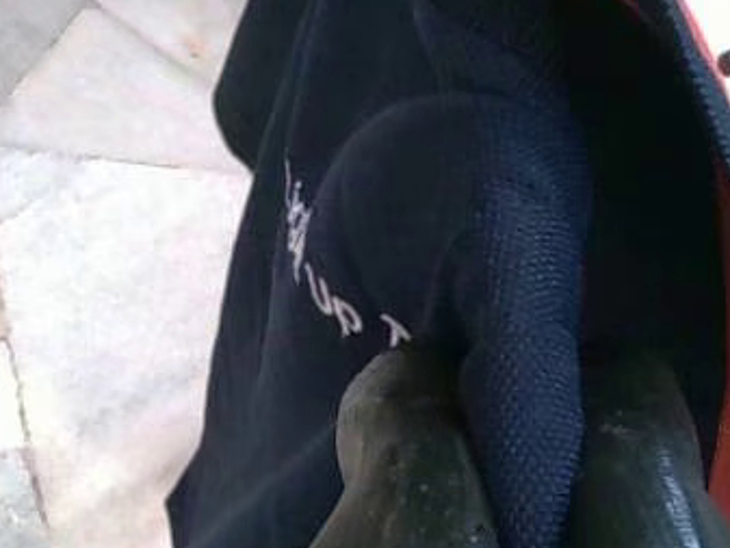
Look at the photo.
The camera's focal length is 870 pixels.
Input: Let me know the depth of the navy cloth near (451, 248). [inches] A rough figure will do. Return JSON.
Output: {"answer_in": 3}
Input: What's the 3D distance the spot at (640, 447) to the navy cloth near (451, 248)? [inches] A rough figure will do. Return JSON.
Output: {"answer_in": 1}
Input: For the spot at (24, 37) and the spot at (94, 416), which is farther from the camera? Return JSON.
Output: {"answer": "spot at (24, 37)"}
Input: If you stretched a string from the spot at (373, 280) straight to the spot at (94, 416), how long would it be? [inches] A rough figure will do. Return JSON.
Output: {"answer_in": 31}
